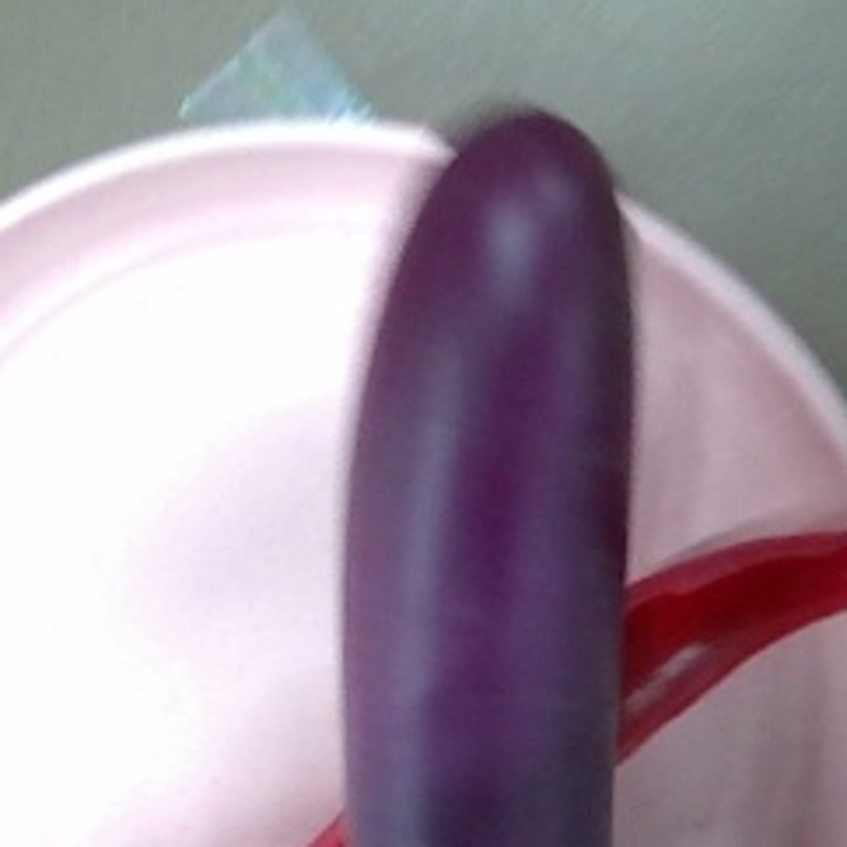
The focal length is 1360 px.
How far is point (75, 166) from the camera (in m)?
0.230
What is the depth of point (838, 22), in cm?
21.4
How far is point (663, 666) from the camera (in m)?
0.191
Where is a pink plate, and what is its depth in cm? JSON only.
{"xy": [43, 631], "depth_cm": 24.0}
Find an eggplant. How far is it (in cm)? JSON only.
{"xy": [484, 551], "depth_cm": 14.2}
